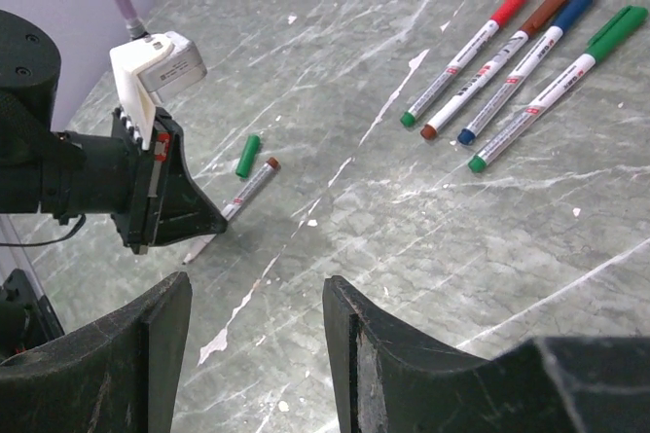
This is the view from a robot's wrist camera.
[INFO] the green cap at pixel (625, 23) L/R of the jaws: right
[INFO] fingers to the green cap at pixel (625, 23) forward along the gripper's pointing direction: 7.6 in
